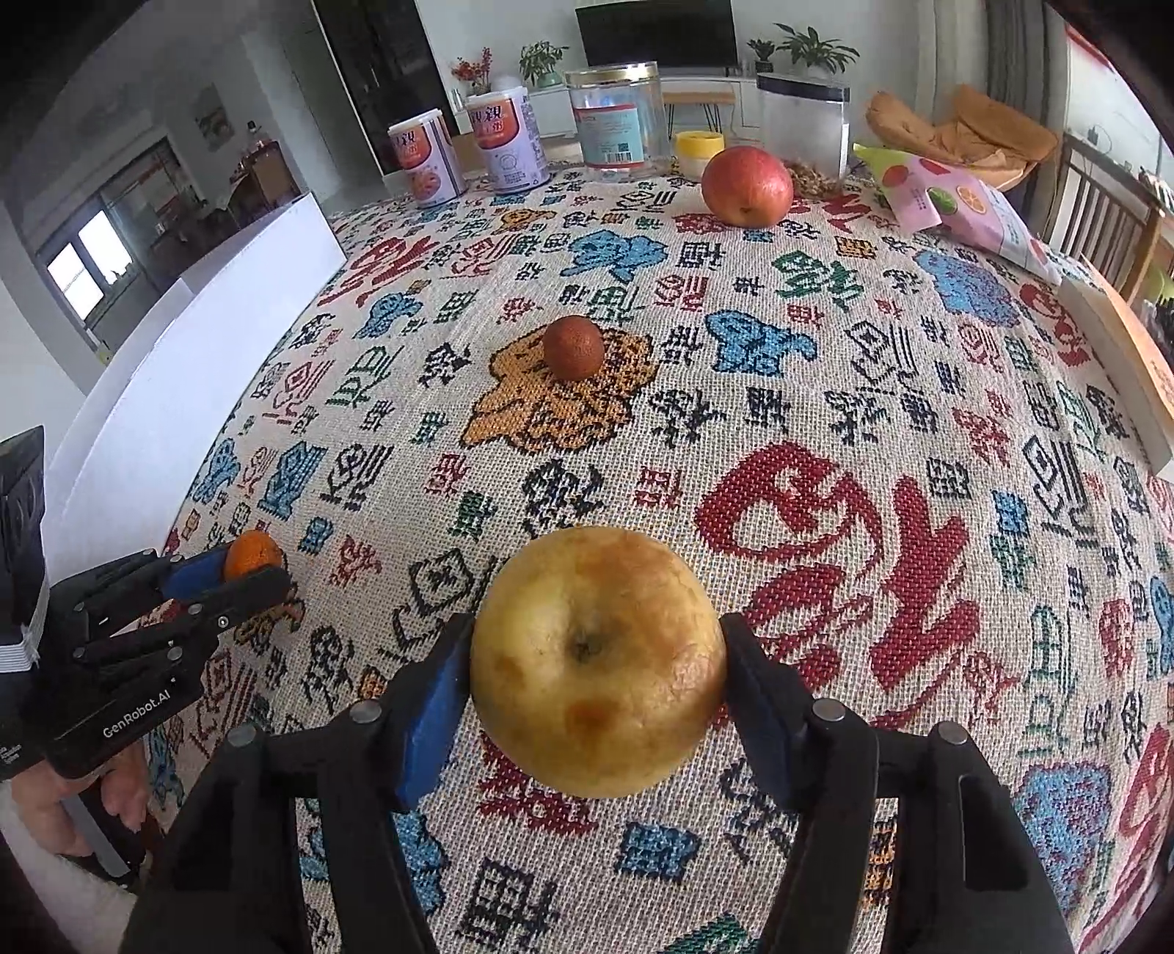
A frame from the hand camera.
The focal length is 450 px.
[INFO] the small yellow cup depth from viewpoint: 315 millimeters.
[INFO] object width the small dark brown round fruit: 28 millimeters.
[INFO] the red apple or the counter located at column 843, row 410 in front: The counter.
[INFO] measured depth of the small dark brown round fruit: 196 millimeters.
